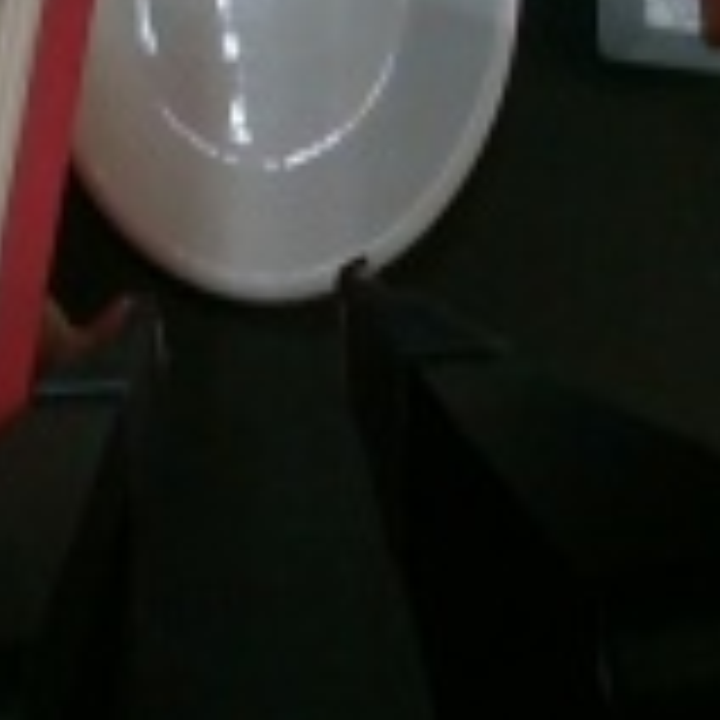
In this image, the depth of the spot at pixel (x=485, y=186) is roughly 24.5 cm.
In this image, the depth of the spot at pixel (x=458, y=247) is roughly 24.3 cm.
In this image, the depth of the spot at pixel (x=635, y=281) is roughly 25.5 cm.
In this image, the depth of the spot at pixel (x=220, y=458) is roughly 22.7 cm.
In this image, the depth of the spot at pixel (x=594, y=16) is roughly 25.4 cm.
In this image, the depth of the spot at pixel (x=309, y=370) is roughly 23.3 cm.
